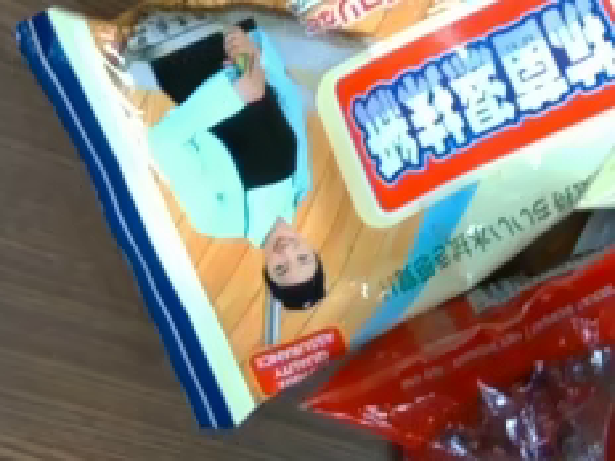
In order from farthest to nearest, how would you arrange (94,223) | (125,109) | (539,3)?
(94,223) → (539,3) → (125,109)

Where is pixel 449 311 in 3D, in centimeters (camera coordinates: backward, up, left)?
(-25.7, -2.3, -4.1)

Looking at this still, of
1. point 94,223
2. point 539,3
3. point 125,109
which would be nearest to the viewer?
point 125,109

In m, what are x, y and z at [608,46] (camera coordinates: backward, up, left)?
(-0.248, 0.052, -0.084)

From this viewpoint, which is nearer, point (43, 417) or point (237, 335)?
point (237, 335)

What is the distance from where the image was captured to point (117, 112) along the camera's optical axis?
8.87 inches

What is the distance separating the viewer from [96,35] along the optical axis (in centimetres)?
21.9

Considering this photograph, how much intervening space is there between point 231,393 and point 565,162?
0.120 metres

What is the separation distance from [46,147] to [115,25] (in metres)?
0.057

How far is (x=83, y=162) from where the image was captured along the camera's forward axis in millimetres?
239

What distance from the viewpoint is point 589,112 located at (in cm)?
25.3

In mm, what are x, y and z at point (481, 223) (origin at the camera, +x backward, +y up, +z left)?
(-261, 2, -50)

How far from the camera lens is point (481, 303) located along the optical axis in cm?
25.4

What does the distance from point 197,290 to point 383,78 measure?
8.1 centimetres

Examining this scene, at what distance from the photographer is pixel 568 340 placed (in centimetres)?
24.5

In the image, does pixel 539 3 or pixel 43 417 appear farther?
pixel 43 417

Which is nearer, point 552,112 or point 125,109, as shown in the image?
point 125,109

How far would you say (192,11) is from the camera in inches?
8.98

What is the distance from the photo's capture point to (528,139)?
0.255 m

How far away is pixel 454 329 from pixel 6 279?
139mm

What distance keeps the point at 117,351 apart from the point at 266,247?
7.3cm

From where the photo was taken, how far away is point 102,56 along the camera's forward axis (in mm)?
220

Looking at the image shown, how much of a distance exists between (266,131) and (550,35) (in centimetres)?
8.5
